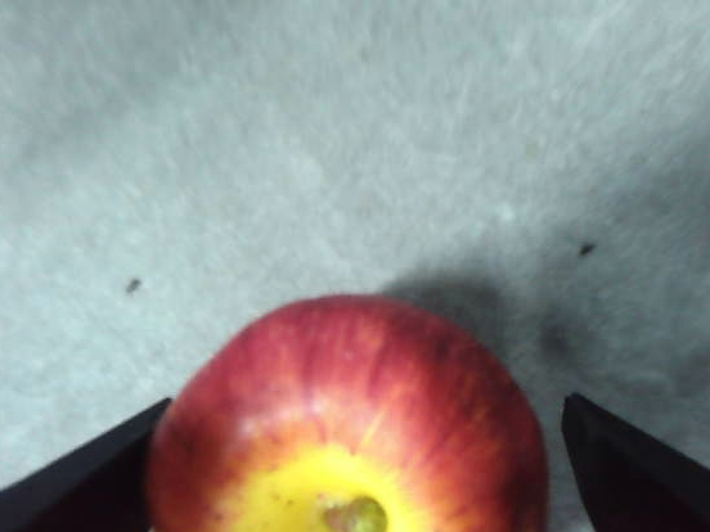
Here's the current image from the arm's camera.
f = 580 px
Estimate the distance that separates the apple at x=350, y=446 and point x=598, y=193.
~9.1 centimetres
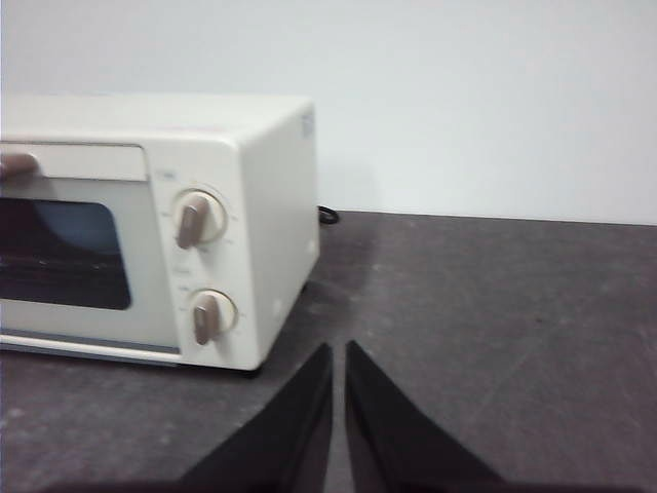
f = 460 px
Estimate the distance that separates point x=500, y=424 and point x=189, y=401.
~23.5 centimetres
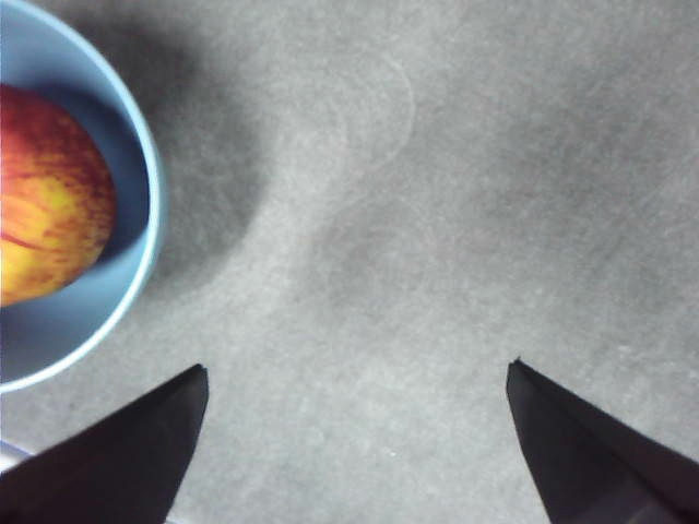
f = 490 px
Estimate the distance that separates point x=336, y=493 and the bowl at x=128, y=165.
~16.2 centimetres
